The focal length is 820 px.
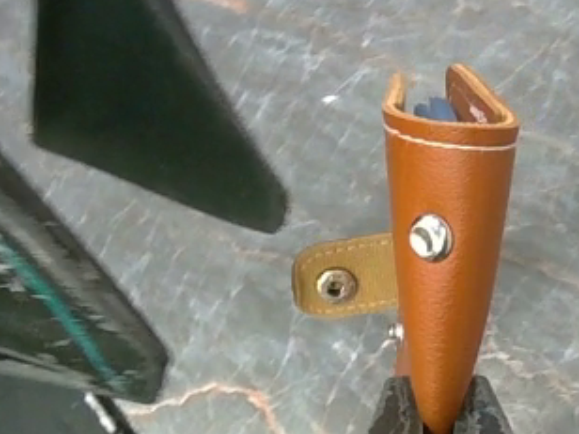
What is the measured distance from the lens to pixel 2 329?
0.542 feet

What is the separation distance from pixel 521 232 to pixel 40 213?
20.8 cm

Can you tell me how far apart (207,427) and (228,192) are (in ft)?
0.443

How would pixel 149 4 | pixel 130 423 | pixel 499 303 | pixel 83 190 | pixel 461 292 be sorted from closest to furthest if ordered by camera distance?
pixel 461 292 → pixel 149 4 → pixel 499 303 → pixel 130 423 → pixel 83 190

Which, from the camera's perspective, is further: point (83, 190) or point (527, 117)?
point (83, 190)

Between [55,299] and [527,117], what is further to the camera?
[527,117]

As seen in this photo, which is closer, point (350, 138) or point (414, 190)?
point (414, 190)

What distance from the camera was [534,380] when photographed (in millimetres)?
288

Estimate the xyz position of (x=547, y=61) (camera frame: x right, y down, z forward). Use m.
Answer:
(0.112, -0.068, 0.344)

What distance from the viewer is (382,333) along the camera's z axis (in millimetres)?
324

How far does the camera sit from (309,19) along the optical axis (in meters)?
0.413

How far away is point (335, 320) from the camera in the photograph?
336 mm

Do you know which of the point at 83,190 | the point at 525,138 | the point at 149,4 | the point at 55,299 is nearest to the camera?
the point at 55,299

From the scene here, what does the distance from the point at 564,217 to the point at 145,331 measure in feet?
0.659

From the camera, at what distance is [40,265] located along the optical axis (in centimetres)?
15.6

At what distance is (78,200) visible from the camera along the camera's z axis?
42.5cm

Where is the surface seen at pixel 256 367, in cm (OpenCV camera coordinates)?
(-1.3, 6.3, 34.3)

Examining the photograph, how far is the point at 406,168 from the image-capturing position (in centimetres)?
11.3

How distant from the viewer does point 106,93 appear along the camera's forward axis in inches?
9.41

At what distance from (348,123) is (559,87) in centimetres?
9.6

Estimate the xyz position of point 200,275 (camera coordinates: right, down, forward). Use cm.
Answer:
(-3.8, 2.7, 37.5)

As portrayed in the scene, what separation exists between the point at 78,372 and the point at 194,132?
9.1 centimetres

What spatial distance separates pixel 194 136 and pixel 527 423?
0.154 meters
